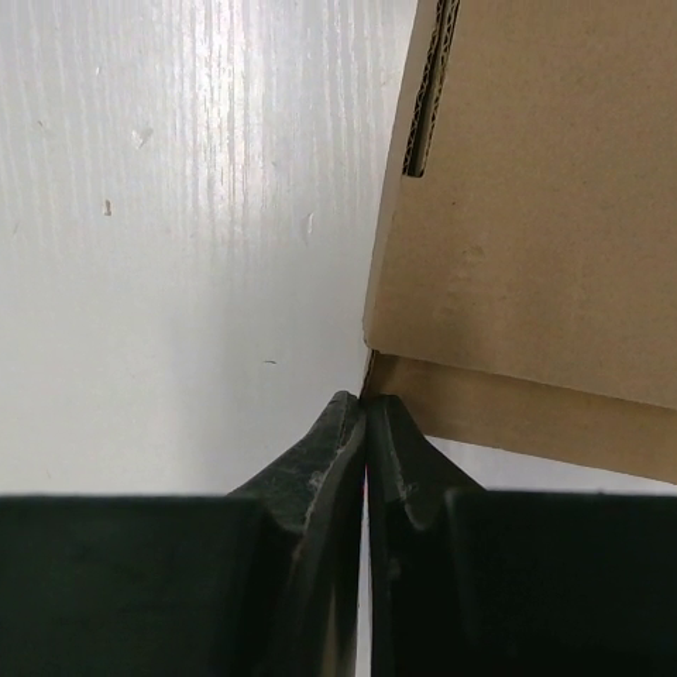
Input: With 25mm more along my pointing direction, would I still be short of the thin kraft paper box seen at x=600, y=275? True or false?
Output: False
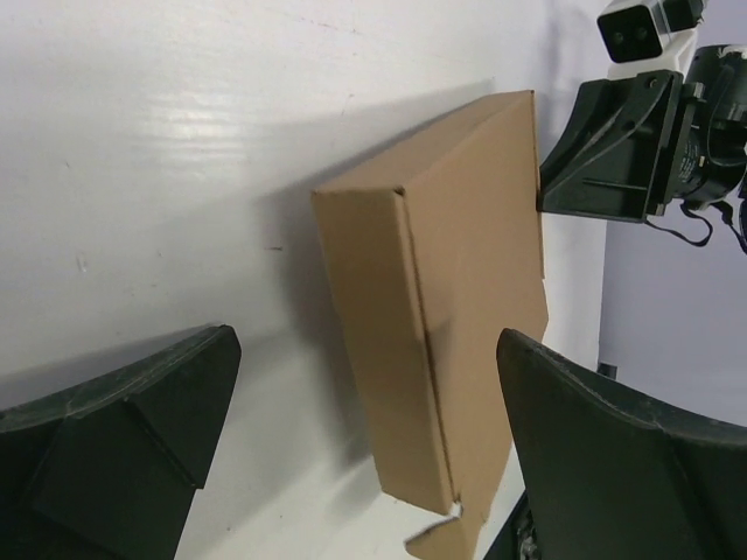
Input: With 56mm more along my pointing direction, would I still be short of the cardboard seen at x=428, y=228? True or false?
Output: False
